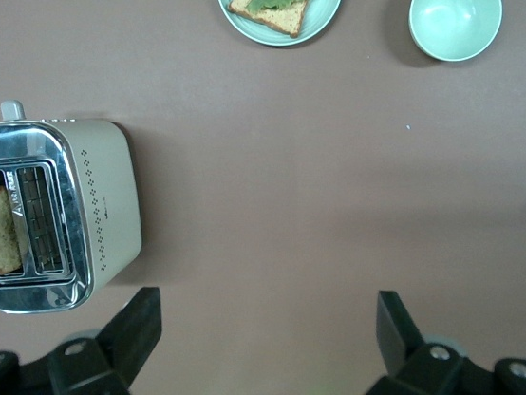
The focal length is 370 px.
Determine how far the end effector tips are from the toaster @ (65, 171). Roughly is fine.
~16 in
